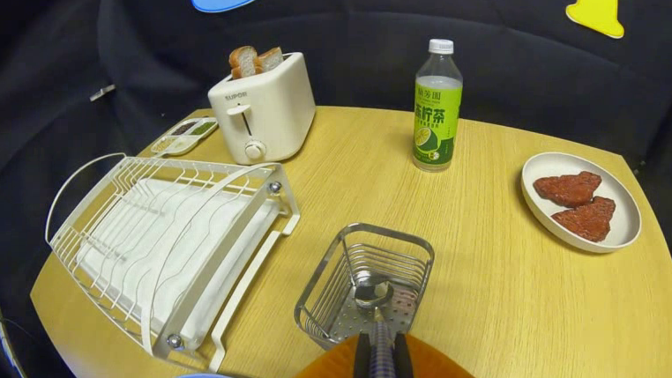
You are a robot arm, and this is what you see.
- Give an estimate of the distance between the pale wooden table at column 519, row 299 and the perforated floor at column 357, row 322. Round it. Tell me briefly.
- roughly 16 centimeters
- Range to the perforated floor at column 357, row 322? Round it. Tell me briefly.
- About 23 centimeters.
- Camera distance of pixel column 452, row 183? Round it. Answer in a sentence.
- Pixel column 452, row 183 sits about 37 centimeters away.
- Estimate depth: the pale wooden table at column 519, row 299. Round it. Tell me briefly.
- 22 centimeters.
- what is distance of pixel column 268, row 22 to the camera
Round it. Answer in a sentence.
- It's 57 centimeters away.
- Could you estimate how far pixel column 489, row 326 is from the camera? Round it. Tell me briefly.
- Somewhere near 20 centimeters.
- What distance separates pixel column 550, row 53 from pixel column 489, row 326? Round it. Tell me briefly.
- Estimated: 62 centimeters.
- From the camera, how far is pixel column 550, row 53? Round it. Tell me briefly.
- 42 centimeters from the camera.
